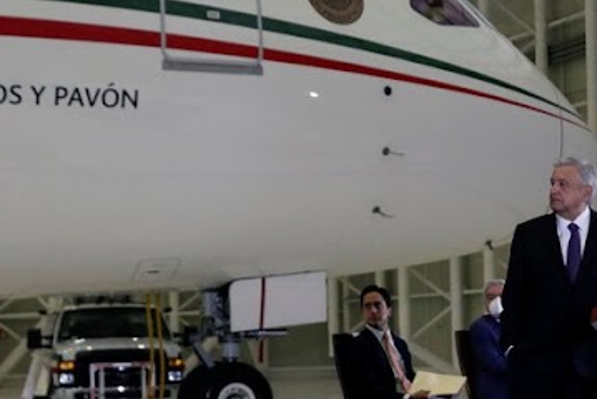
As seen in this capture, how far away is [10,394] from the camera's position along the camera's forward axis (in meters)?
27.0

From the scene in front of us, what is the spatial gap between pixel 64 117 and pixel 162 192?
1.00 m

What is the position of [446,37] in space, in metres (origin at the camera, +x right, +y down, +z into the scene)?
(1.09, -1.19, 12.28)

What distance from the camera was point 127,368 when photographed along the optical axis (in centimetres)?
1729

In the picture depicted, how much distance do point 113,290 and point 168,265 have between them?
2.56 feet

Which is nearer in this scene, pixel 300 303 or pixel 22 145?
pixel 22 145

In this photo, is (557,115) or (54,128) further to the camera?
(557,115)

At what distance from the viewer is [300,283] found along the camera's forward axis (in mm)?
12850

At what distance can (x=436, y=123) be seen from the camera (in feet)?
39.2

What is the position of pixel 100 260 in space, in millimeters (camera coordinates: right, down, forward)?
(-1389, 427, 11656)

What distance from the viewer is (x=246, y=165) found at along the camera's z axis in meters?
11.4

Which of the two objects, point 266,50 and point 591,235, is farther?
point 266,50

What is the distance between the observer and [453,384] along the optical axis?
864cm

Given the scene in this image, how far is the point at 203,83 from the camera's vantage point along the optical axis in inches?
438

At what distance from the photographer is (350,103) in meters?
11.6

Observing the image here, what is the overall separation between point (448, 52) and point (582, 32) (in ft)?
38.0

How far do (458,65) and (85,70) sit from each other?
9.64 feet

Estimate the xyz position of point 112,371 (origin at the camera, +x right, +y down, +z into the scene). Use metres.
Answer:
(-1.92, 1.78, 17.17)

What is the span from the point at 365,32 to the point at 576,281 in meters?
5.69

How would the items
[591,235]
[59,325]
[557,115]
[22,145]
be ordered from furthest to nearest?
[59,325]
[557,115]
[22,145]
[591,235]

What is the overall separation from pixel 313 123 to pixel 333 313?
752 inches

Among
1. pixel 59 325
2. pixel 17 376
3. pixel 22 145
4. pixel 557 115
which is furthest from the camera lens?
pixel 17 376

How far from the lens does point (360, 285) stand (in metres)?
30.8
